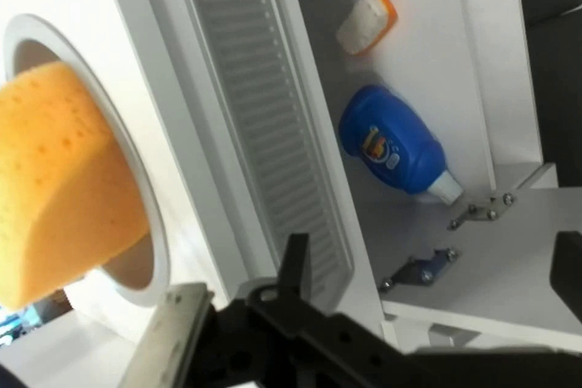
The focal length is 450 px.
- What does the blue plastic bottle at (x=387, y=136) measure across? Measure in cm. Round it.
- 6 centimetres wide.
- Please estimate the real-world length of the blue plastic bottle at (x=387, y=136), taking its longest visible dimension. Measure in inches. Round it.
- I'd say 5 inches.
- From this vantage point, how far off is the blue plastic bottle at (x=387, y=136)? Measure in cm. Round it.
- 38 centimetres or so.
